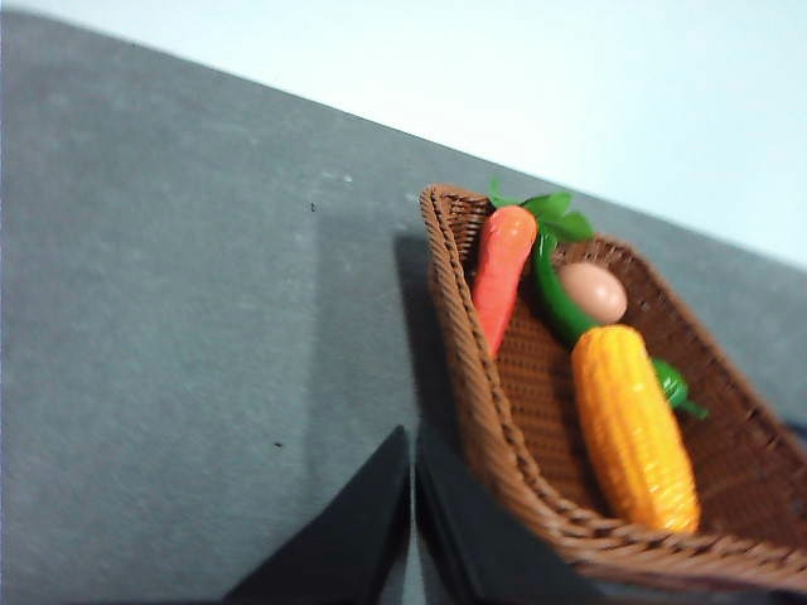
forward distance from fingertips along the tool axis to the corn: 140mm.
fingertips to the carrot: 272mm.
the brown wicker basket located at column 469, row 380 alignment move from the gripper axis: Right 24mm and down 50mm.
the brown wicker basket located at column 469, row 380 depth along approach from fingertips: 121mm.
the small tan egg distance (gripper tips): 335mm.
